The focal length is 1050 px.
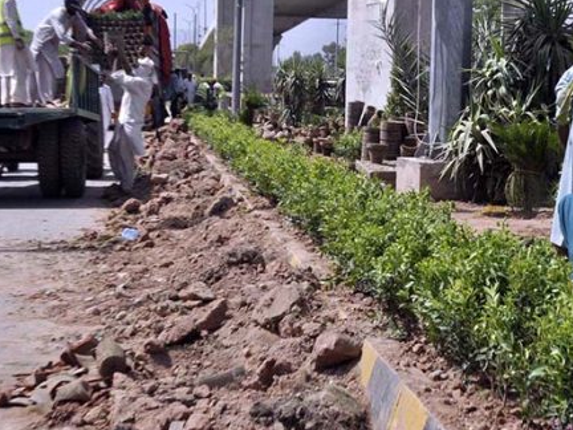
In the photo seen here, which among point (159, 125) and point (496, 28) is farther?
point (159, 125)

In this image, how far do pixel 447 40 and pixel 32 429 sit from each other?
751 centimetres

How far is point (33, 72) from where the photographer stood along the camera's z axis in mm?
13852

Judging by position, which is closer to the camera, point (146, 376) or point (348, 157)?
point (146, 376)

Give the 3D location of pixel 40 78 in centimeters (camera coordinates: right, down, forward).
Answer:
(-333, -184, 1410)

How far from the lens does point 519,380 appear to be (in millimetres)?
3717

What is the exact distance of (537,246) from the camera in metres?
5.06

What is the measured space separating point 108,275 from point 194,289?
6.24 feet

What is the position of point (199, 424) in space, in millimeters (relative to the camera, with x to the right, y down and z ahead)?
(-377, 906, 4556)

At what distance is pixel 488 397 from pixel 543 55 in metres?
7.57

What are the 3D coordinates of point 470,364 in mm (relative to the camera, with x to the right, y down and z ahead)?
(738, 599, 4236)

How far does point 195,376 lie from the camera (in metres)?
5.53

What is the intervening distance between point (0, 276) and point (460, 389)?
5.50 metres

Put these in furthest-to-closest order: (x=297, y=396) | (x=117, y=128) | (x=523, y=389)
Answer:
1. (x=117, y=128)
2. (x=297, y=396)
3. (x=523, y=389)

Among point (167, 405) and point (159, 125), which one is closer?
point (167, 405)

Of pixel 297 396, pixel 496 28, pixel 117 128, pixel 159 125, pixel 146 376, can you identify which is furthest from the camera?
pixel 159 125

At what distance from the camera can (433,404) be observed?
400cm

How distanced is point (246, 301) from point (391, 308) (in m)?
1.51

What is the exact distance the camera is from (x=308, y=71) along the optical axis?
24.9m

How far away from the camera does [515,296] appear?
13.8 feet

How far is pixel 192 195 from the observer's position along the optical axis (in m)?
12.8

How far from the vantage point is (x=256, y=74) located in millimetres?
29789

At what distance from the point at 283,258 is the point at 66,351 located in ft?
7.08
